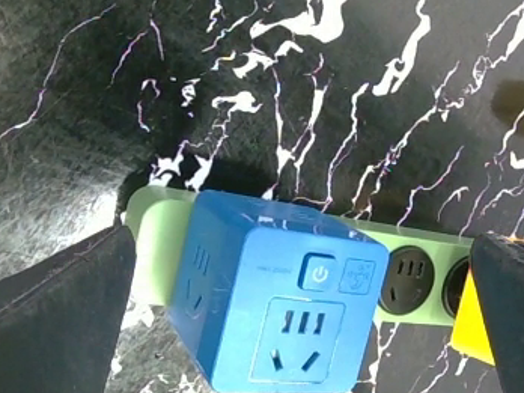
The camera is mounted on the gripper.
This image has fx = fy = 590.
Query: A gripper sweeps horizontally across the image from the left edge to the right edge. Which does it pass first, the blue cube seen at [280, 279] or the green power strip?
Result: the green power strip
Query: With 12 o'clock as straight ahead, which is closer to the direction of the green power strip for a viewer in front of the camera looking back at it: 3 o'clock or 9 o'clock?
Result: 3 o'clock
Query: Counting pixel rows from the top of the image, which of the blue cube seen at [280, 279] or the green power strip has the lower row index?
Result: the green power strip
